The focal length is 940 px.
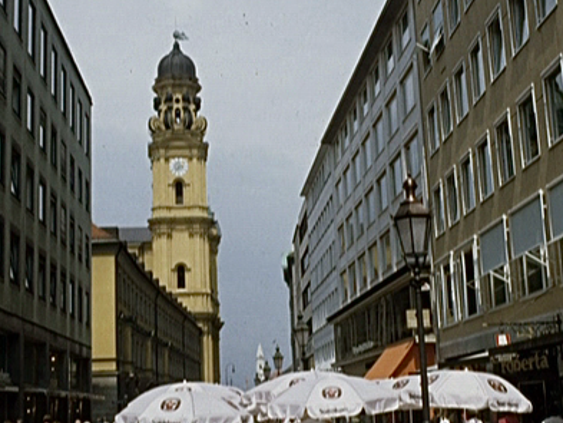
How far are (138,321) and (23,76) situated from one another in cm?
3860

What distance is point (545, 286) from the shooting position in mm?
24517

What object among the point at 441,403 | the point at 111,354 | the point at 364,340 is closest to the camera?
the point at 441,403

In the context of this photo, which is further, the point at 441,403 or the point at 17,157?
the point at 17,157

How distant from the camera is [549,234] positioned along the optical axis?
23868 mm

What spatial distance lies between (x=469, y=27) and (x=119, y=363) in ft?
140

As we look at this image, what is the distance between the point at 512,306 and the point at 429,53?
1225cm

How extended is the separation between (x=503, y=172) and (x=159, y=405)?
1640cm

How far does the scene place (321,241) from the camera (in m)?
71.3

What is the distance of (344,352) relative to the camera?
58816 mm

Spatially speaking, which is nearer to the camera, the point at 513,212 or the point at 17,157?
the point at 513,212

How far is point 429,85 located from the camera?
35957 mm

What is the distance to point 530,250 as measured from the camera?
2544 centimetres

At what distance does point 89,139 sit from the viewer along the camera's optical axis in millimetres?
57488

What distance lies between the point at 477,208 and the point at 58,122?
24383mm

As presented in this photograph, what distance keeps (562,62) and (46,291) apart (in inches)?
1075

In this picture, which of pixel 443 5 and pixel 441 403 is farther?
pixel 443 5

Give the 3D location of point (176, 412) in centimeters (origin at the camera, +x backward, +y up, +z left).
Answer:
(-1410, -303, 158)

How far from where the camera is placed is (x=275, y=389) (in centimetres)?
1615

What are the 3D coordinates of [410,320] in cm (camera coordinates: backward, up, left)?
(-3824, -442, -523)

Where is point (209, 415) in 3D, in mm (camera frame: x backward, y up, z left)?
(-14158, -3083, 1085)

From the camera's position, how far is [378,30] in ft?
144

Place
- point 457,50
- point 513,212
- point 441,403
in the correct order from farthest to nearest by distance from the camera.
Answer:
point 457,50 > point 513,212 > point 441,403
